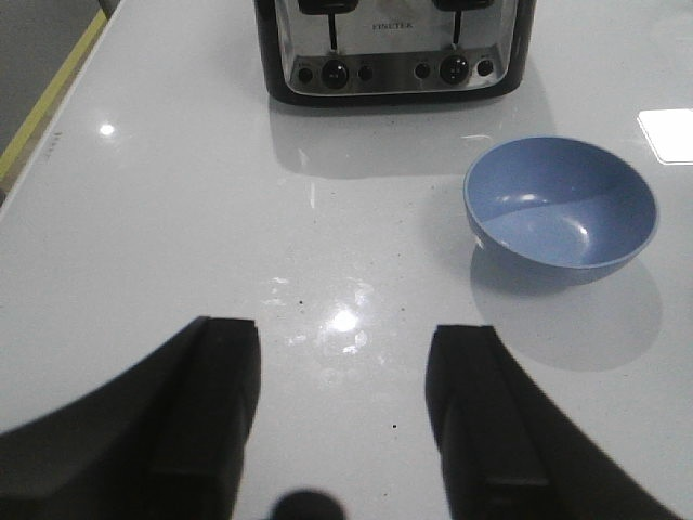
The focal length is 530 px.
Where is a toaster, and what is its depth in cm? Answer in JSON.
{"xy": [328, 51], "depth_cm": 51.1}
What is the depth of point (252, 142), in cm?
53.8
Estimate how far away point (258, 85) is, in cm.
60.4
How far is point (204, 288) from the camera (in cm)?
42.5
